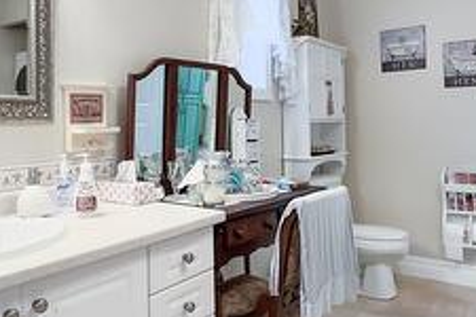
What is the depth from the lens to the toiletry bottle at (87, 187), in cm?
152.9
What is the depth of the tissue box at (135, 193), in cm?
172.4
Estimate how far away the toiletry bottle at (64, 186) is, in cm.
156.2
